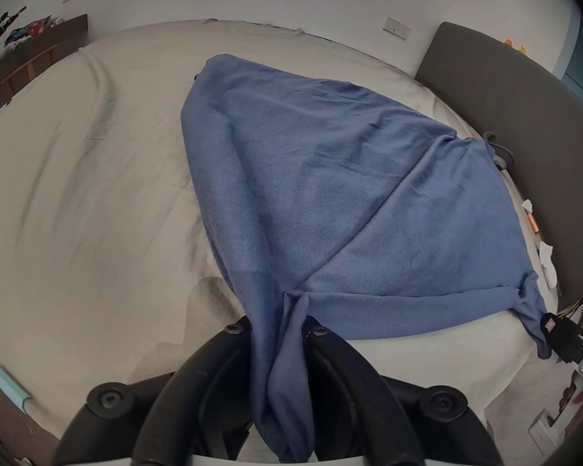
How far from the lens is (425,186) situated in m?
0.230

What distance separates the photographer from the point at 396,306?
140mm

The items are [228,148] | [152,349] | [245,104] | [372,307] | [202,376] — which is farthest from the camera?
[245,104]

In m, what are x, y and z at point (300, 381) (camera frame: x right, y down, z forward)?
(0.005, 0.071, 0.085)

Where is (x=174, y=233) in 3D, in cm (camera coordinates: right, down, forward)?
(-7.3, 0.0, 11.7)

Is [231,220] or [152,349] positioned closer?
[152,349]

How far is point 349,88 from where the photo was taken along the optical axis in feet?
0.954

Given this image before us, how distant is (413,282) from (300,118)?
0.214m

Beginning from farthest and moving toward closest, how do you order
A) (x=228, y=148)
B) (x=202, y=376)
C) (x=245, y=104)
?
1. (x=245, y=104)
2. (x=228, y=148)
3. (x=202, y=376)

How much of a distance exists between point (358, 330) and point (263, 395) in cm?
7.7

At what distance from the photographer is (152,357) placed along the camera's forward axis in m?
0.080

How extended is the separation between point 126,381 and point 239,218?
121mm

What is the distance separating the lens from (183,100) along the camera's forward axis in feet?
0.627

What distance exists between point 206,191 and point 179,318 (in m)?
0.086

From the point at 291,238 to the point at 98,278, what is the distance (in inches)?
5.25

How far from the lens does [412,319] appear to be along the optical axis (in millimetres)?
141

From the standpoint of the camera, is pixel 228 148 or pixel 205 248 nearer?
pixel 205 248

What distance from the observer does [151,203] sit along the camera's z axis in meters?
0.122

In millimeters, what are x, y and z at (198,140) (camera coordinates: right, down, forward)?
(-79, -79, 156)

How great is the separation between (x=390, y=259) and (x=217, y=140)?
0.174 m

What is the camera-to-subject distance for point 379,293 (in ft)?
0.469

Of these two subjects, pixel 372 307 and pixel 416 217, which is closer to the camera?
pixel 372 307

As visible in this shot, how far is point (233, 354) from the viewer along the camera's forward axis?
0.257 feet
